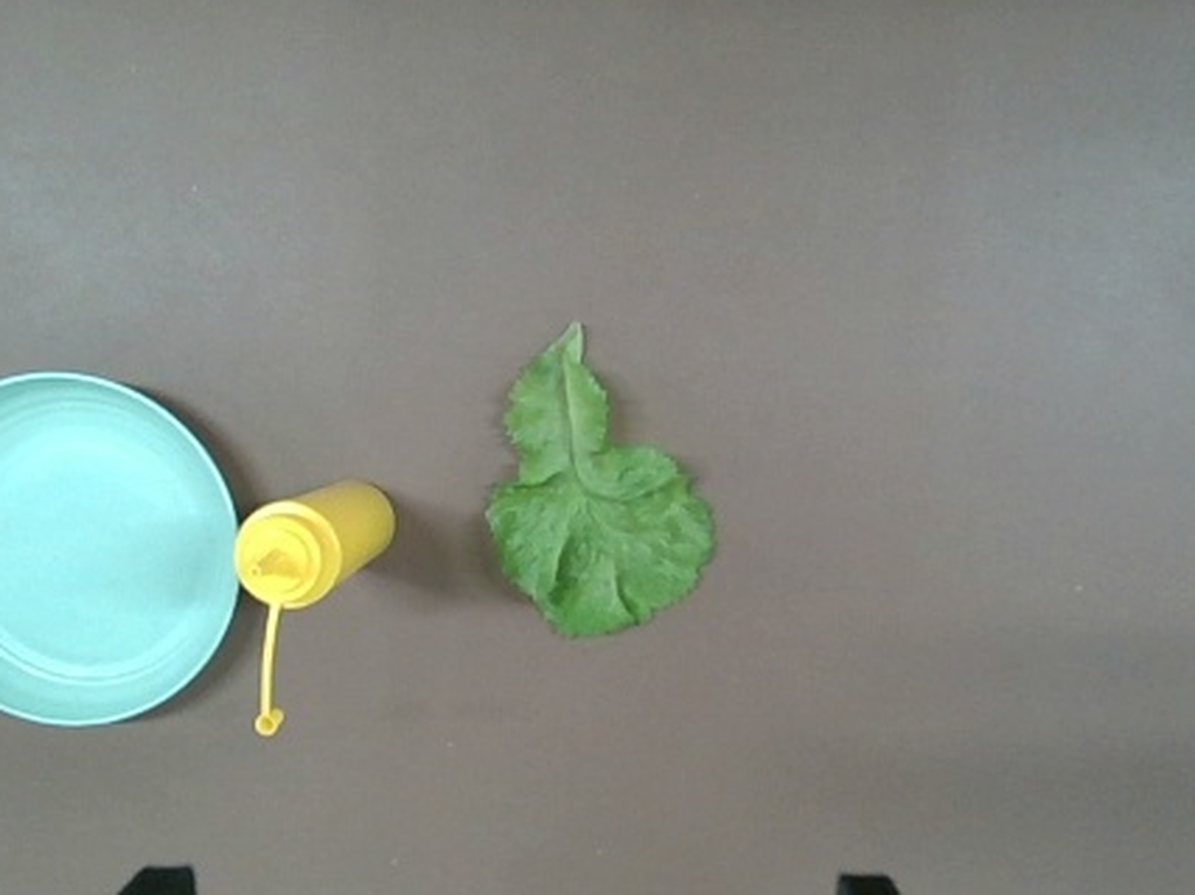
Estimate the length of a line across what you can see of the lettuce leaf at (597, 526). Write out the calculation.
Physical size ~ 14.4 cm
Opposite edges: (508, 402), (659, 611)
Size in the image = sqrt((659 - 508)**2 + (611 - 402)**2) = 258 px
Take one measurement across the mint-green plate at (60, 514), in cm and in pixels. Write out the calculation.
Physical size ~ 19.6 cm
Opposite edges: (63, 374), (63, 722)
Size in the image = 722 - 374 = 348 px
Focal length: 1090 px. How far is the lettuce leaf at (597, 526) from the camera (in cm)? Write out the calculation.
Distance from the camera = focal length * physical size / size in the image = 1090 * 14.4 / 258 = 60.8 cm
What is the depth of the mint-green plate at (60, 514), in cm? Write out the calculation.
Distance from the camera = focal length * physical size / size in the image = 1090 * 19.6 / 348 = 61.4 cm
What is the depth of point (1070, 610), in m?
0.614
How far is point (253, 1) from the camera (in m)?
0.584
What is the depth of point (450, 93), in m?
0.587
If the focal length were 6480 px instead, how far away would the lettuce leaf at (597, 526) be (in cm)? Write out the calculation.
Distance from the camera = focal length * physical size / size in the image = 6480 * 14.4 / 258 = 361.7 cm
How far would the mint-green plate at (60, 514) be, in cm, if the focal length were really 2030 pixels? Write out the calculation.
Distance from the camera = focal length * physical size / size in the image = 2030 * 19.6 / 348 = 114.3 cm
